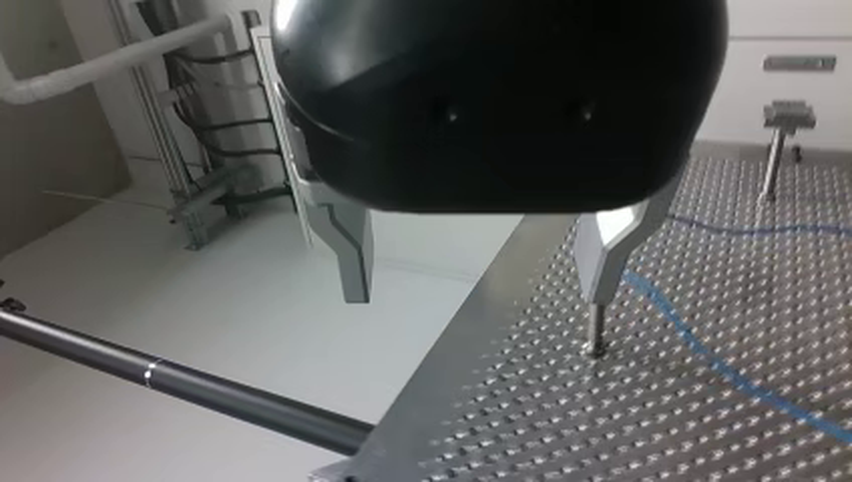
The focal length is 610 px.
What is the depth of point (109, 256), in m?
2.151
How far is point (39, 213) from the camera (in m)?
2.336
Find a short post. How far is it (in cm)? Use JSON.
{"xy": [595, 332], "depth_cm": 50.2}
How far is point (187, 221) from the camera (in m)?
2.059
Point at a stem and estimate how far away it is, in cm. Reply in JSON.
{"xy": [790, 113], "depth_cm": 61.6}
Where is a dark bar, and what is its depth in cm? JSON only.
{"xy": [201, 386], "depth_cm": 56.3}
